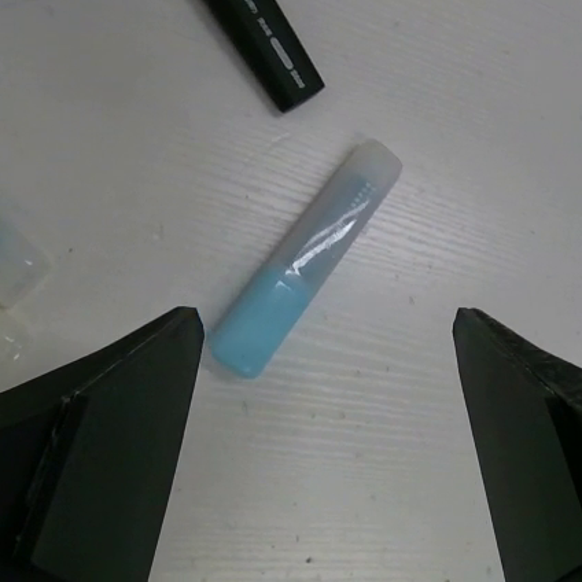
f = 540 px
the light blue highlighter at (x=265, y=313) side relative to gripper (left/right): left
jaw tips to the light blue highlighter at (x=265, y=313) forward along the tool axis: 3.7 cm
